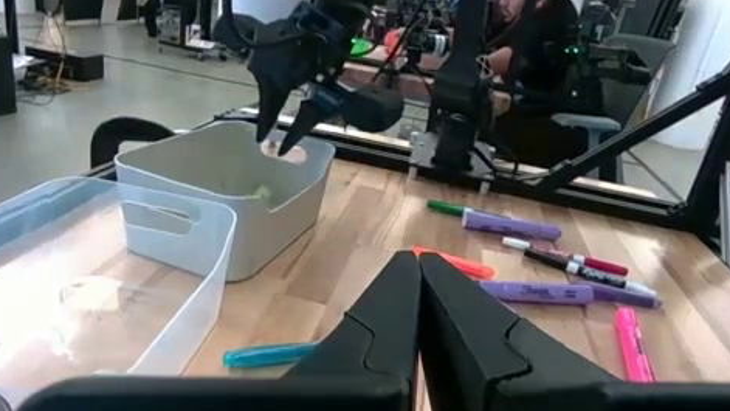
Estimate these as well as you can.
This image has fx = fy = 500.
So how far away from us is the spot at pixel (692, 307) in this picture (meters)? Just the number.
0.49

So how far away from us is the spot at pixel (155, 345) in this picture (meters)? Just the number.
0.26

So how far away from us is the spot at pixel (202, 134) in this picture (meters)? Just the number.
0.53

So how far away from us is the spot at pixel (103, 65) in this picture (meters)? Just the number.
4.10

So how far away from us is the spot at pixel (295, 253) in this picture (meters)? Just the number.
0.48

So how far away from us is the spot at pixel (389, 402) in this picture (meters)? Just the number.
0.03

